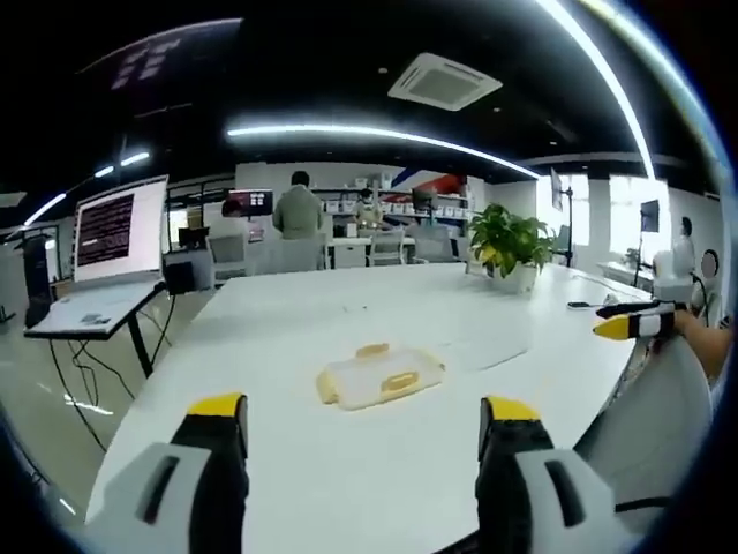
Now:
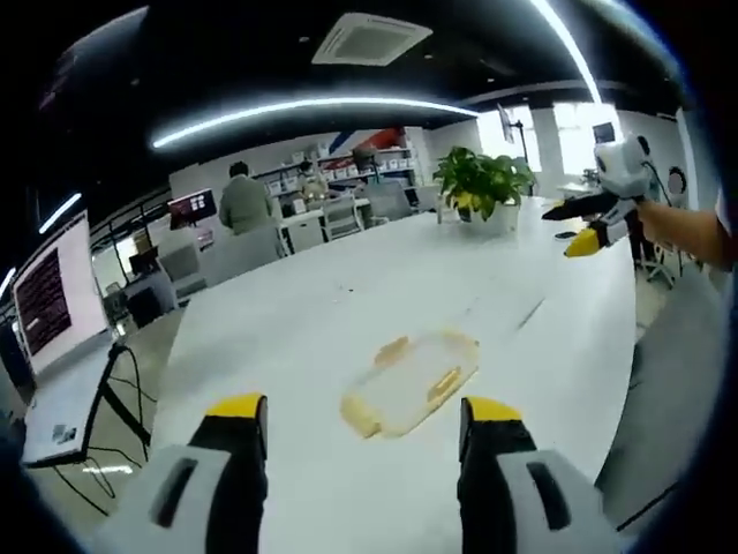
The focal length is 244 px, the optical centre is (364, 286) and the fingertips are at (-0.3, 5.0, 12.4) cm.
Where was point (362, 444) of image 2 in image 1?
[321, 407]
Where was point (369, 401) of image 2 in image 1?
[339, 380]
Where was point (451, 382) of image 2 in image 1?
[407, 383]
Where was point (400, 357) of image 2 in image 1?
[378, 359]
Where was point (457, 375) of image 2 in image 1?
[413, 380]
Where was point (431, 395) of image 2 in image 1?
[385, 386]
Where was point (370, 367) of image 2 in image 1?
[351, 358]
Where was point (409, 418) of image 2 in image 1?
[363, 400]
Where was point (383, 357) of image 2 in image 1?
[364, 353]
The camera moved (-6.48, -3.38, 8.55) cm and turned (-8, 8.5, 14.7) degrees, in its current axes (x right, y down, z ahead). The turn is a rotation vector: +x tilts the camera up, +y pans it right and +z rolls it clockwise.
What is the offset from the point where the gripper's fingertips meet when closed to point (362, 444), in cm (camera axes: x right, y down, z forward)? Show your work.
Same point in image 1: (321, 407)
Lens distortion: too large to triangulate
Depth ≈ 22.4 cm
Right of the camera ≈ -0.2 cm
Down from the camera ≈ 17.2 cm
From the fingertips = (right, down, depth) - fingertips = (-0.2, 17.2, 22.4) - (-0.3, 5.0, 12.4) = (0.1, 12.2, 10.0) cm
Between the fingers? no
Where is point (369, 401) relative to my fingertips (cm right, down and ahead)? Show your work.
Same point in image 1: (339, 380)
Lens distortion: small
Corrected for the turn = (339, 380) rotated by (8, -8.5, -14.7) degrees = (324, 352)
Disparity in y = 352 - 401 = -49 px
Pixels from centre = 352 - 286 = 66 px
Depth = (focal length * move down - pixels from centre * move ahead) / disparity = (244 * (-3.38) - 66 * 8.55) / (-49) = (-824.72 - 564.3) / (-49) = -1389.02 / (-49) = 28.3 cm
Right of the camera ≈ 0.6 cm
Down from the camera ≈ 14.4 cm
From the fingertips = (right, down, depth) - fingertips = (0.6, 14.4, 28.3) - (-0.3, 5.0, 12.4) = (0.9, 9.4, 15.9) cm
Between the fingers? no
